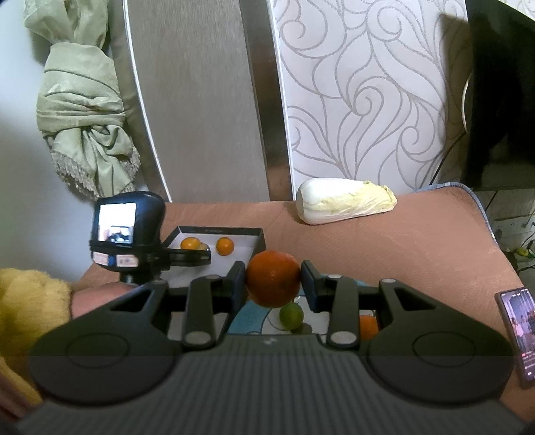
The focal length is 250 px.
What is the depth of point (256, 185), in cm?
59.5
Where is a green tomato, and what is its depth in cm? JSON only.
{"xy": [290, 315], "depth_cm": 27.3}
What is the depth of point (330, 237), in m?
0.426
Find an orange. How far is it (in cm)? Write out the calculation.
Position in the image: (272, 274)
Endpoints: (273, 250), (273, 308)
Apparent size = 308 - 250 = 58 px
Physical size ~ 3.3 cm
Depth = focal length * physical size / apparent size = 250 * 3.3 / 58 = 14.2 cm
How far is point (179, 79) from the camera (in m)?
0.479
